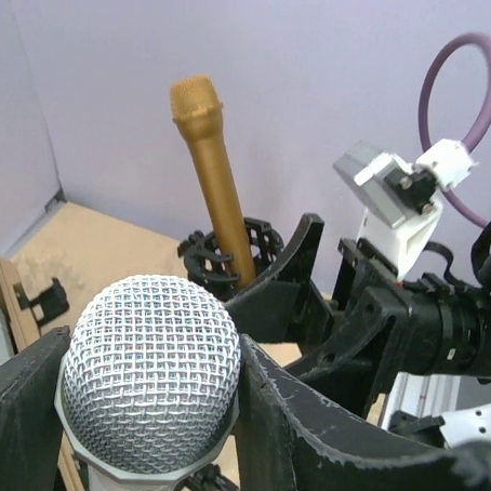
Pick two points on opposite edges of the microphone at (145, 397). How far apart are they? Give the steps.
True size ≈ 4.7 cm
Edges: (56, 392), (236, 403)
Size in the image = √((236 − 56)² + (403 − 392)²) = 180 px
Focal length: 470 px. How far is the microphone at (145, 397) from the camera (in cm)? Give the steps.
Distance from the camera = focal length × true size ÷ size in the image = 470 × 4.7 ÷ 180 = 12.3 cm
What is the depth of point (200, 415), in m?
0.114
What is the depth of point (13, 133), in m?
0.847
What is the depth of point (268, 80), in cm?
64.4
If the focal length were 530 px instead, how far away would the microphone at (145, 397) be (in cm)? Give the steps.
Distance from the camera = focal length × true size ÷ size in the image = 530 × 4.7 ÷ 180 = 13.8 cm
